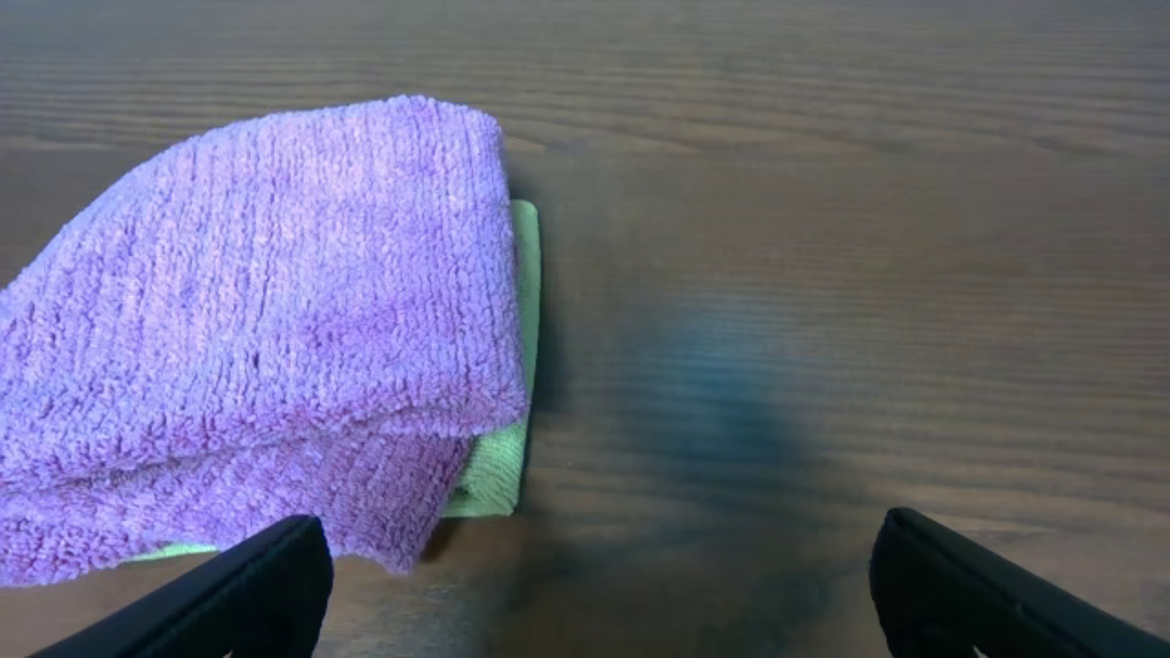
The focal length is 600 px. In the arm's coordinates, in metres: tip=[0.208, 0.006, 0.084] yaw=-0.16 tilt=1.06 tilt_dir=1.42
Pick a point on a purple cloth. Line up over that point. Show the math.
Purple cloth: pixel (262, 371)
Going straight down, the gripper lands at: (586, 628)
Offset right in the picture ≈ -0.085 m
Offset up in the picture ≈ 0.051 m
Picture right, in the arm's axes = (cos(yaw), sin(yaw)) = (cos(-0.16), sin(-0.16)) = (0.987, -0.159)
Picture up, in the arm's axes = (-sin(yaw), cos(yaw)) = (0.159, 0.987)
Move = offset right × picture right + offset up × picture up = -0.085 × (0.987, -0.159) + 0.051 × (0.159, 0.987) = (-0.076, 0.064) m
Target = tip + move = (0.208, 0.006) + (-0.076, 0.064) = (0.132, 0.070) m
Distance to move = √((-0.076)² + 0.064²) = 0.099 m
Lined up before moving (within 0.02 m)? 0.099 ≥ 0.02, so no
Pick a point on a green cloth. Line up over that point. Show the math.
Green cloth: pixel (485, 496)
Going straight down, the gripper lands at: (586, 628)
Offset right in the picture ≈ -0.033 m
Offset up in the picture ≈ 0.036 m
Picture right, in the arm's axes = (cos(yaw), sin(yaw)) = (cos(-0.16), sin(-0.16)) = (0.987, -0.159)
Picture up, in the arm's axes = (-sin(yaw), cos(yaw)) = (0.159, 0.987)
Move = offset right × picture right + offset up × picture up = -0.033 × (0.987, -0.159) + 0.036 × (0.159, 0.987) = (-0.027, 0.041) m
Target = tip + move = (0.208, 0.006) + (-0.027, 0.041) = (0.181, 0.047) m
Distance to move = √((-0.027)² + 0.041²) = 0.049 m
Lined up before moving (within 0.02 m)? 0.049 ≥ 0.02, so no
